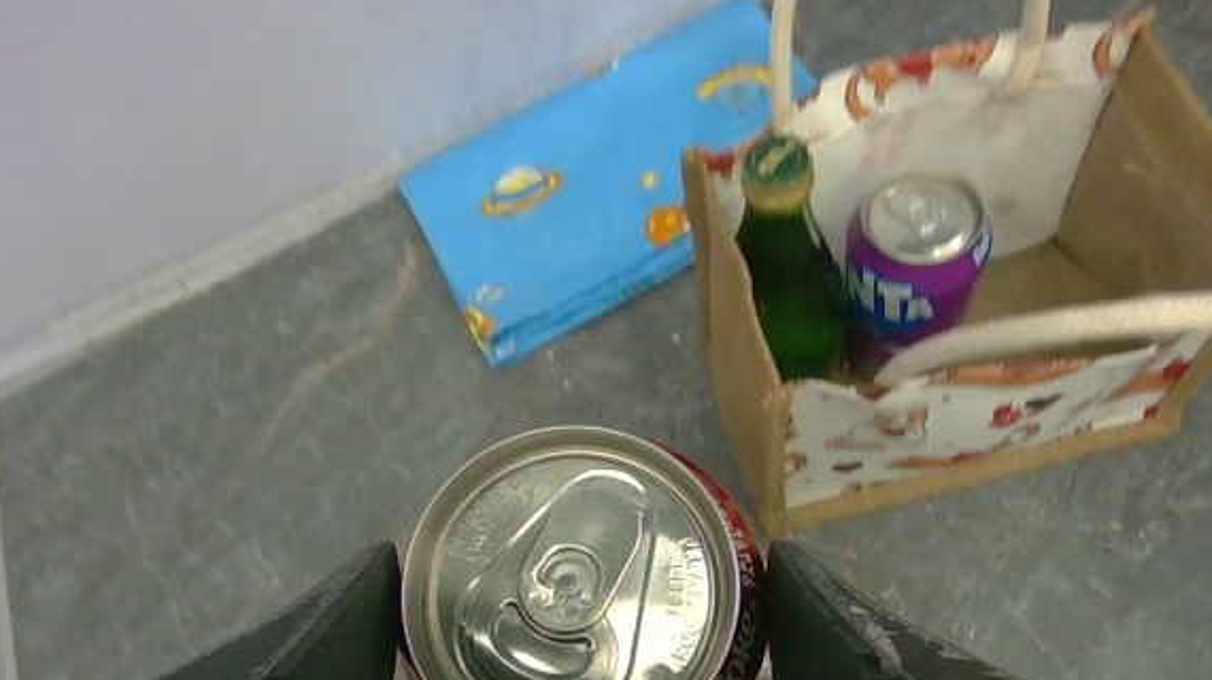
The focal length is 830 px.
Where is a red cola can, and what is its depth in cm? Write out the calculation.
Pixel: (581, 619)
Endpoints: (402, 615), (764, 615)
Size in the image = 764 - 402 = 362 px
Real size ≈ 5.8 cm
Distance from the camera = focal length * real size / size in the image = 830 * 5.8 / 362 = 13.3 cm
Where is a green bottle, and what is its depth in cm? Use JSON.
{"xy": [787, 262], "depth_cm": 35.2}
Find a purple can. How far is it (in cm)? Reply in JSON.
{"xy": [915, 251], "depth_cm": 37.3}
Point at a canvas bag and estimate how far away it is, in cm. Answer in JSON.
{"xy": [968, 432], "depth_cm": 35.7}
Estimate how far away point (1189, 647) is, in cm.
38.7
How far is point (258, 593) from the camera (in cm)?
50.4
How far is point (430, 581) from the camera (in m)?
0.13
